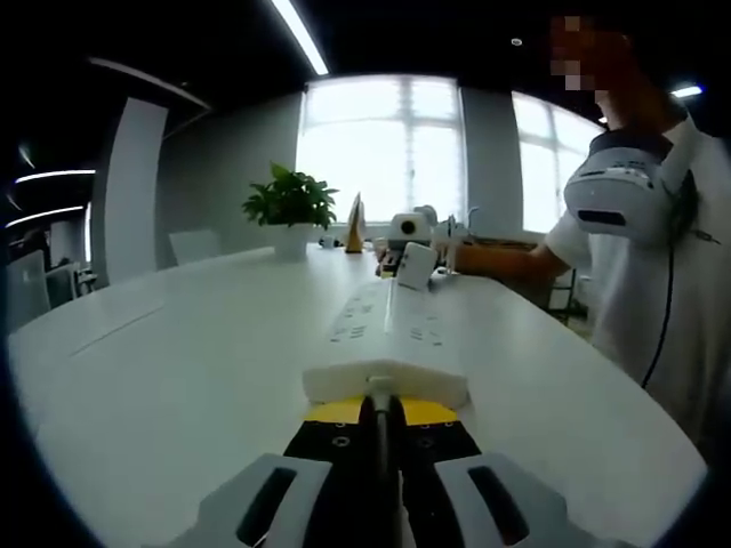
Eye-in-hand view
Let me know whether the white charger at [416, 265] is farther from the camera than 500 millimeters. No
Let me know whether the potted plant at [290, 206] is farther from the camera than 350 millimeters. Yes
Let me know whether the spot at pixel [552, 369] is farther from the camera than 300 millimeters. No
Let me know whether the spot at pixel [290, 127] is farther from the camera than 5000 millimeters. No
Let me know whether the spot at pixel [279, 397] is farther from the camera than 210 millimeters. No
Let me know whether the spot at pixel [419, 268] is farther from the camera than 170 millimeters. Yes
